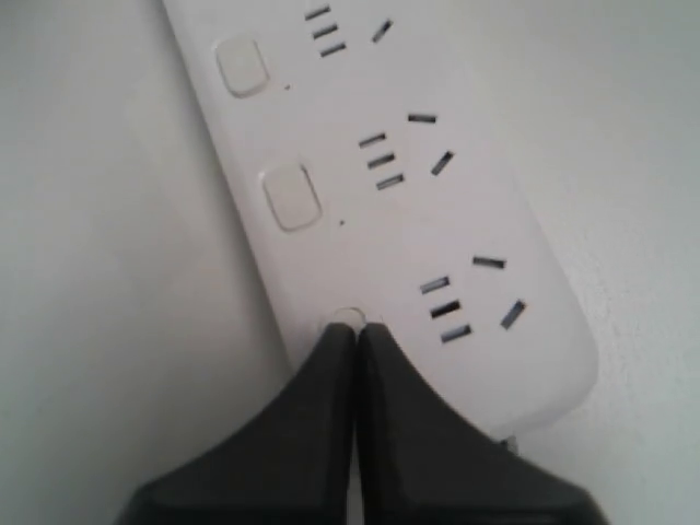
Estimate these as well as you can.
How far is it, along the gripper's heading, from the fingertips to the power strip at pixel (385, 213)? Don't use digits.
Three centimetres
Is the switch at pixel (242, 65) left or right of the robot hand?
Left
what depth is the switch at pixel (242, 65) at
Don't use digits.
Fifteen centimetres
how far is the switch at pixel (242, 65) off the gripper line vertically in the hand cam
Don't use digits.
Up by seven centimetres
